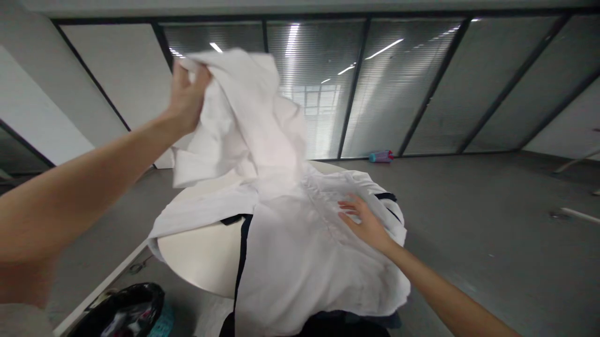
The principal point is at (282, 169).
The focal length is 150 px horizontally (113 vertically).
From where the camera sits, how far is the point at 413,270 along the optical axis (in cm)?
25.3

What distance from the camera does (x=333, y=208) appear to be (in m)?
0.476

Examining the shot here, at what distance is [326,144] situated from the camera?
262.49 inches

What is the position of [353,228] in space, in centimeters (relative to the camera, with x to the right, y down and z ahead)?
(15.5, 17.1, 32.3)

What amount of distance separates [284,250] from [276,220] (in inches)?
4.20

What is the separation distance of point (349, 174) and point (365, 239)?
413 millimetres

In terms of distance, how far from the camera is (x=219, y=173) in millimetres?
200

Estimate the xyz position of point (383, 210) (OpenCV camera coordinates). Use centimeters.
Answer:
(29.7, 16.6, 43.8)

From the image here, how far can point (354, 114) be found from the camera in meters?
2.587

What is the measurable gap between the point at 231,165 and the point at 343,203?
0.321 meters

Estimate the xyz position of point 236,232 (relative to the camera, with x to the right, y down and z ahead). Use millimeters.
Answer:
(-131, 241, 421)

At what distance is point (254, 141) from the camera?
23.8cm

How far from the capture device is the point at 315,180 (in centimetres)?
62.2

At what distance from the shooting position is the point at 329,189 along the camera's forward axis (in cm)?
56.3

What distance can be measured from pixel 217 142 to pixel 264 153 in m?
0.081

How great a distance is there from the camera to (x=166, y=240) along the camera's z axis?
397 millimetres

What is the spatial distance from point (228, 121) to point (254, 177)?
0.475 feet
